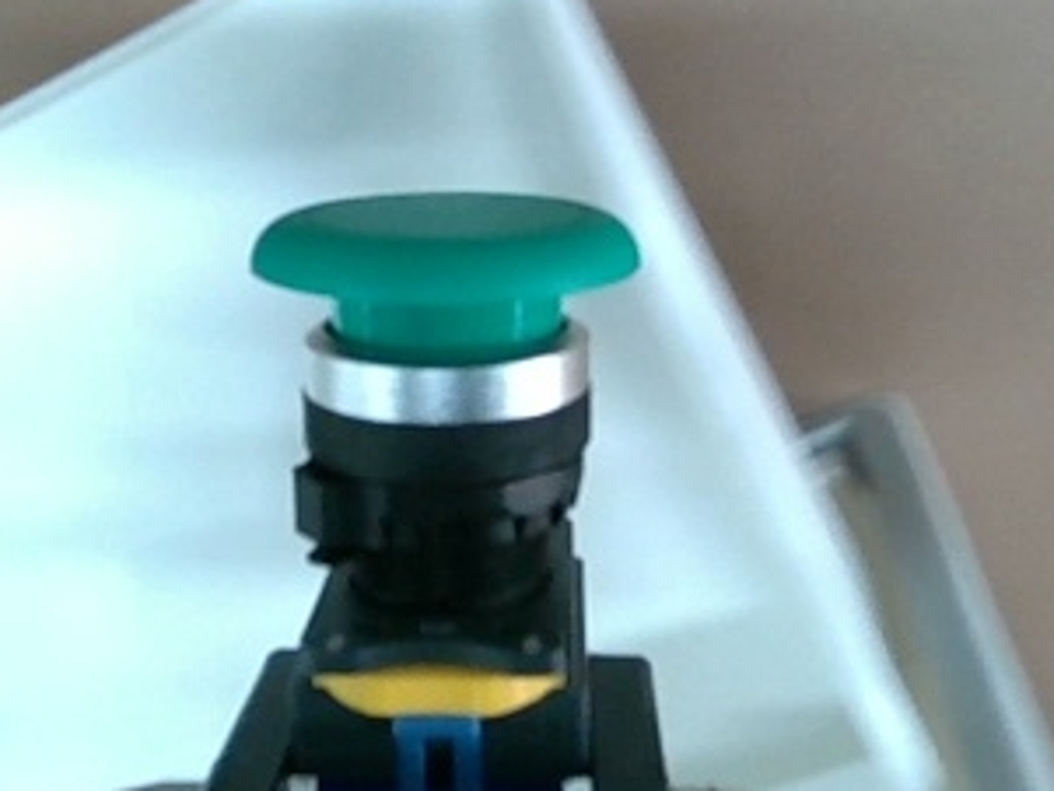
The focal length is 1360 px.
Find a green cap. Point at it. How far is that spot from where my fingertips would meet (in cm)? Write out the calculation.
Where the fingertips would meet: at (465, 740), depth ≈ 16.4 cm
Green cap: at (442, 278), depth ≈ 12.8 cm
Ahead = object depth - fingertip depth = 12.8 - 16.4 = -3.6 cm
Right of the fingertips ≈ 0.0 cm
Down from the fingertips ≈ -5.7 cm
Straight-line distance = √(ahead² + right² + down²) = √((-3.6)² + 0.0² + (-5.7)²) = 6.7 cm
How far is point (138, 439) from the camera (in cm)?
29.5
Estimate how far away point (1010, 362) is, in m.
0.32
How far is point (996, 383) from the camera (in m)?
0.33
